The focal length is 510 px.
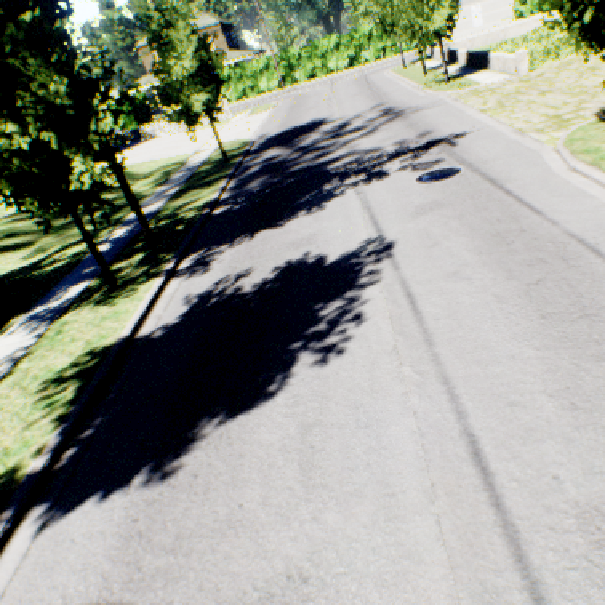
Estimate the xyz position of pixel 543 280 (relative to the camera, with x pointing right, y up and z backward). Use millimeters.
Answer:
(3290, 298, -6581)

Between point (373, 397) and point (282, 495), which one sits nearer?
point (282, 495)

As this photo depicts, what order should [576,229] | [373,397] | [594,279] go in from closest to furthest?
[373,397] < [594,279] < [576,229]

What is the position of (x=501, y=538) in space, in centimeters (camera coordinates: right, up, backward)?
(152, -179, -367)

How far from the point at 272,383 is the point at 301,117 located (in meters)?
25.6

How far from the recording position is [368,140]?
18436 millimetres

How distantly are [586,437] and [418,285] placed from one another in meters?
3.81

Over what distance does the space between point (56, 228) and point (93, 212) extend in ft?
30.4

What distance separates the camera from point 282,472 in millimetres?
5125

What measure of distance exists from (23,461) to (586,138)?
1209cm

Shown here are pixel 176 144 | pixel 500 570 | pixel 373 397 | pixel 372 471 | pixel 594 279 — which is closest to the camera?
pixel 500 570

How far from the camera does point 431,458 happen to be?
15.1 ft

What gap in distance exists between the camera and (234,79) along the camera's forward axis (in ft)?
177

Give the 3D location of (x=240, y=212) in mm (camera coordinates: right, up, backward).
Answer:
(-1622, 2530, -14826)

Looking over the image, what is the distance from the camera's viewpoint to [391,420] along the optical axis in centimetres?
524

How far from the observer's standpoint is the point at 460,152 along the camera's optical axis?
13332mm

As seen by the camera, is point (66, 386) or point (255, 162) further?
point (255, 162)

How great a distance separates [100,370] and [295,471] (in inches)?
175

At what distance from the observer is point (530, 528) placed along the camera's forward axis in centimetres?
364

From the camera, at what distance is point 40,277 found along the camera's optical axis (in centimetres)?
1494

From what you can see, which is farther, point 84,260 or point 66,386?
point 84,260

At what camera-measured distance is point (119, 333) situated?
30.9ft

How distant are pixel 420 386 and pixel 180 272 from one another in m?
7.48
